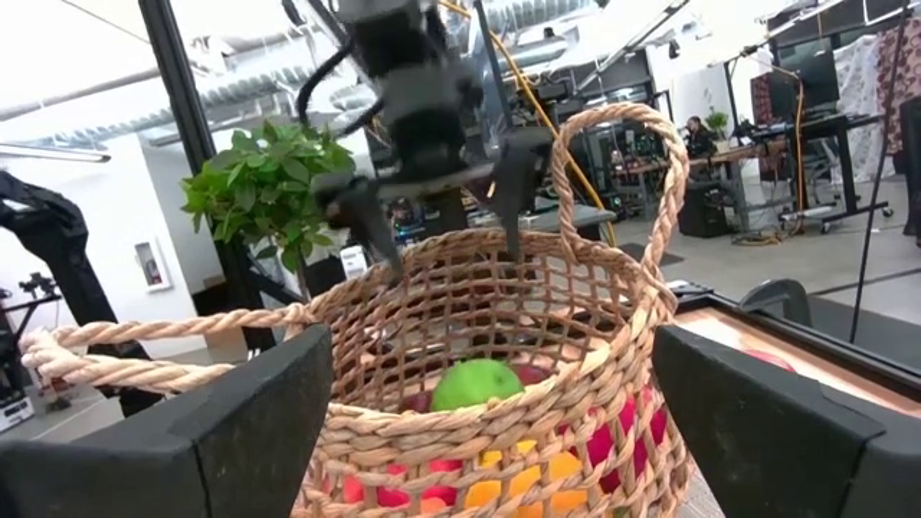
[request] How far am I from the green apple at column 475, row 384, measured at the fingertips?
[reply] 28.5 cm
